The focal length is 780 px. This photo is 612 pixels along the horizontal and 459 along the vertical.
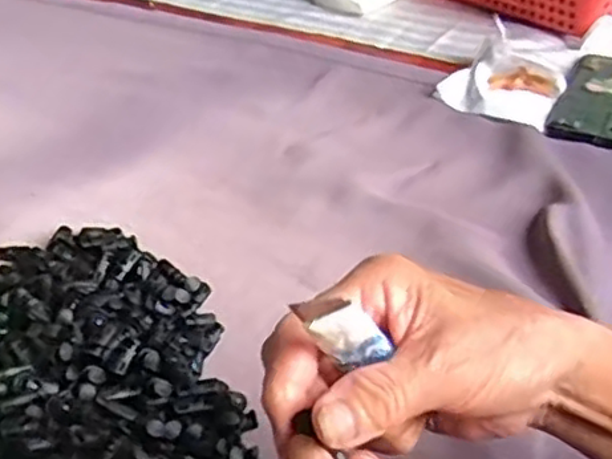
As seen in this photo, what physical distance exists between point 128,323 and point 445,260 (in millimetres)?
239

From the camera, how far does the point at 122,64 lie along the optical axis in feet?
3.06

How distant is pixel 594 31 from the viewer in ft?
2.90

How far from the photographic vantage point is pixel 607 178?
676 millimetres

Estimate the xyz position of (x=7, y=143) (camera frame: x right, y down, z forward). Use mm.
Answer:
(-303, -87, 791)

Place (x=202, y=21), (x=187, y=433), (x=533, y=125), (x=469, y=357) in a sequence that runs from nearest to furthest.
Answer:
(x=469, y=357) → (x=187, y=433) → (x=533, y=125) → (x=202, y=21)

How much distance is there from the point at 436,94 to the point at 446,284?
21.37 inches

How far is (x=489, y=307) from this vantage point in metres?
0.29

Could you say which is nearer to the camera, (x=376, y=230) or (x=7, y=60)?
(x=376, y=230)

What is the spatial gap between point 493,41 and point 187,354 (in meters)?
0.53

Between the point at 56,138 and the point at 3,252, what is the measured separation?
0.20 metres

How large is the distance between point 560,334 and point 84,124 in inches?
25.28

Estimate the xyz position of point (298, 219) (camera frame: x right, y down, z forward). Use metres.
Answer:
(-0.007, -0.008, 0.653)

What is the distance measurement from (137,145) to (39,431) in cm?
40.8

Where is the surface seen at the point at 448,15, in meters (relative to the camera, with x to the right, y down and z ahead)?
(0.182, -0.274, 1.000)

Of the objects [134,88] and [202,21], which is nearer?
[134,88]

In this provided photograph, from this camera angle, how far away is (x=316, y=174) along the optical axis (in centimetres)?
69.3

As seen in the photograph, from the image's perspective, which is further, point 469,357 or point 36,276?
point 36,276

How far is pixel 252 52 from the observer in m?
0.94

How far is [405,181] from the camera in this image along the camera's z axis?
678 mm

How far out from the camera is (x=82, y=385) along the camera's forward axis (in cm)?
46.3

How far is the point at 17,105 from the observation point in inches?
34.36

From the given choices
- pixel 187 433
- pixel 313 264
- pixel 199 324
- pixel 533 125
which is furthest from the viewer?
pixel 533 125
